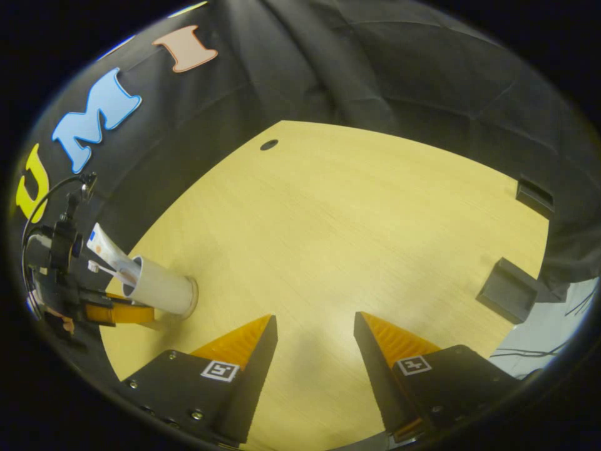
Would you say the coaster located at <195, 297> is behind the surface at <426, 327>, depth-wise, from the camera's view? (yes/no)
yes
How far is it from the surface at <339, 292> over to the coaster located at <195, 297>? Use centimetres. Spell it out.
twenty-four centimetres
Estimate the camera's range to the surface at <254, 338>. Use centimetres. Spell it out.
ten centimetres
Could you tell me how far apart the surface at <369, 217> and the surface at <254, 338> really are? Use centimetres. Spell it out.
twenty-one centimetres
